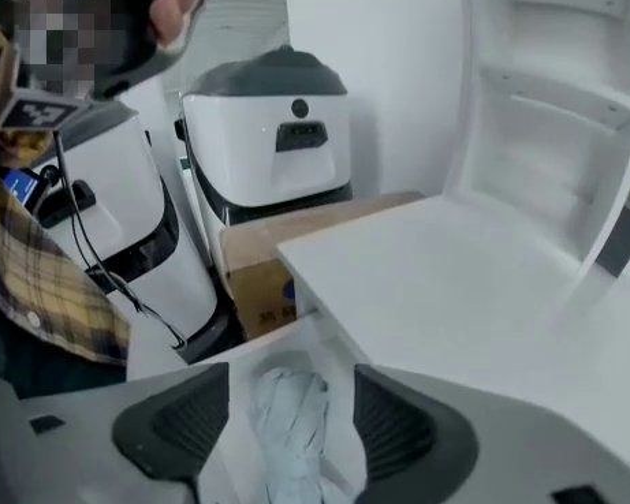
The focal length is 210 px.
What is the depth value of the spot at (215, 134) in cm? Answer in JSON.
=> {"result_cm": 44.8}
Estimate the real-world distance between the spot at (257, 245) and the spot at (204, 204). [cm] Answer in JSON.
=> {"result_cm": 34.5}
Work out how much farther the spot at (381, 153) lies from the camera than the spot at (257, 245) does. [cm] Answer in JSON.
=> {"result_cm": 39.2}
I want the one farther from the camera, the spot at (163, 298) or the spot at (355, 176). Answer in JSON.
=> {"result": "spot at (355, 176)"}
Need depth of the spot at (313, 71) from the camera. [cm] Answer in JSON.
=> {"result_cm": 47.6}
